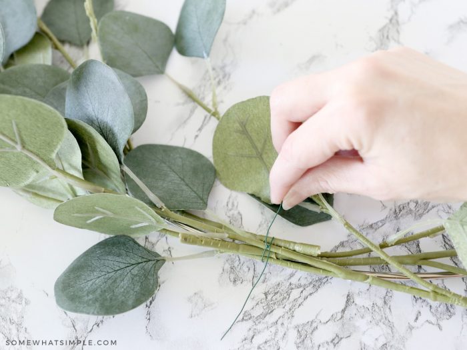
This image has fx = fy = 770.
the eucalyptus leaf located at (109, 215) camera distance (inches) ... 14.6
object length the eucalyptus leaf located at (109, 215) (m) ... 0.052
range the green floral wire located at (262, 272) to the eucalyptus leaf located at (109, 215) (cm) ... 8.4
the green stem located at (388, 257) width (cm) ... 0.3
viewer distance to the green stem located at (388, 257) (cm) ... 37.5
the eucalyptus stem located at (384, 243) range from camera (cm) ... 39.0
